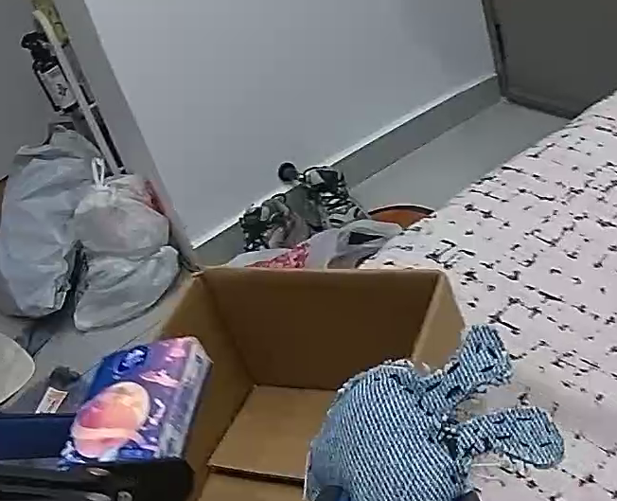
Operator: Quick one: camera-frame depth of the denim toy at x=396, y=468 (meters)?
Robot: The camera sees the denim toy at x=396, y=468 at a depth of 0.136 m.
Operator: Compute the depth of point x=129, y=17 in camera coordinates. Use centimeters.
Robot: Point x=129, y=17 sits 128.8 cm from the camera.
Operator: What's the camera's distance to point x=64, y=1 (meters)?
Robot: The range from the camera to point x=64, y=1 is 1.324 m.
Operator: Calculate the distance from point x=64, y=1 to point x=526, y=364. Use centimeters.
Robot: Taking depth into account, point x=64, y=1 and point x=526, y=364 are 126.2 cm apart.
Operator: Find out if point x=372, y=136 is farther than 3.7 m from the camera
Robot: no
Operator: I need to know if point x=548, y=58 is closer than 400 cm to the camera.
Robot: yes
